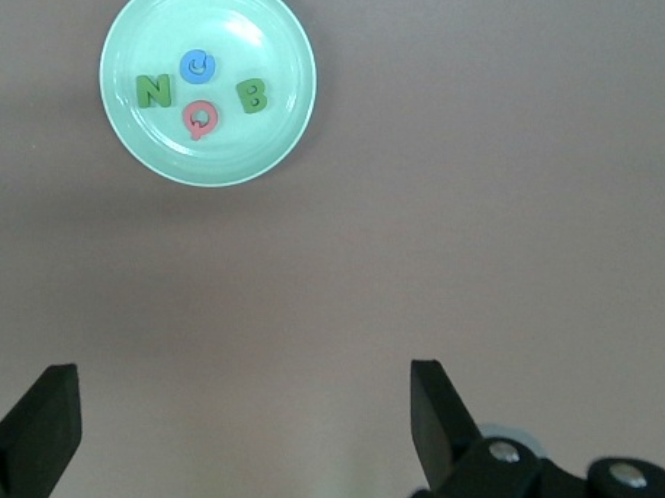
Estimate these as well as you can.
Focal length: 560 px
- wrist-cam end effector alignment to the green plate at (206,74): 57 mm left and 104 mm up
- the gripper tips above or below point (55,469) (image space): above
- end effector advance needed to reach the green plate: 383 mm
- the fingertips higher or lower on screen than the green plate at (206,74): lower
